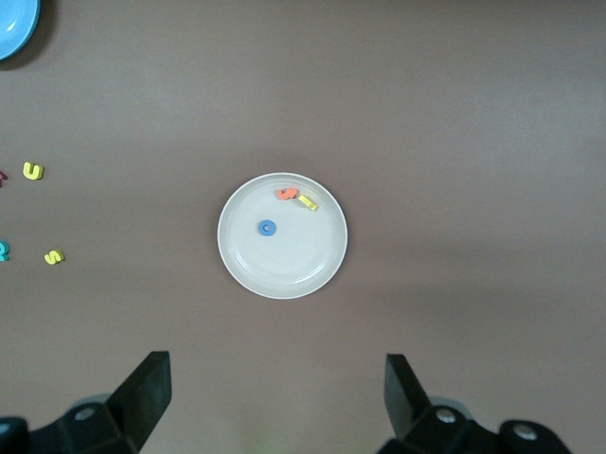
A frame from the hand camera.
The spot at pixel (423, 77) appears at a camera distance of 21 inches.
The range from the camera to the spot at pixel (17, 344) is 25 inches.
The depth of the spot at pixel (514, 254) is 23 inches.
The image puts the spot at pixel (579, 101) at a depth of 21 inches.
The distance from the camera to the spot at pixel (316, 374) is 25 inches.
The real-world distance between the spot at pixel (316, 374) and the spot at pixel (579, 101) is approximately 23 inches.
From where the picture was taken, the spot at pixel (296, 299) is about 24 inches away.
